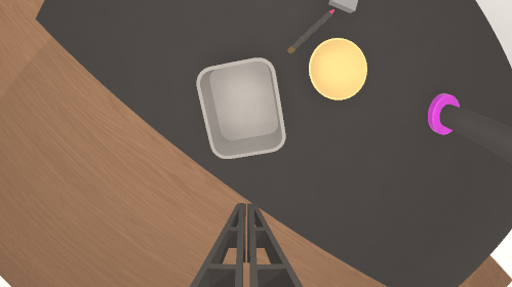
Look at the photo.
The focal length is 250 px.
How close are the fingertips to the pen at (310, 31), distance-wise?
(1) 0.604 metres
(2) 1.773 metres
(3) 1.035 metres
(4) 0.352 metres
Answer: 4
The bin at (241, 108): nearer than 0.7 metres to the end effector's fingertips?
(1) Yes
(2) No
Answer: 1
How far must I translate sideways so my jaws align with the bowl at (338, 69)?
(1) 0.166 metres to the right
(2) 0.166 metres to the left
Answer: 1
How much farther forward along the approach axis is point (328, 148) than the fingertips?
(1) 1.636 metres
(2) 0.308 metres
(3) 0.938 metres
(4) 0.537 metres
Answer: 2
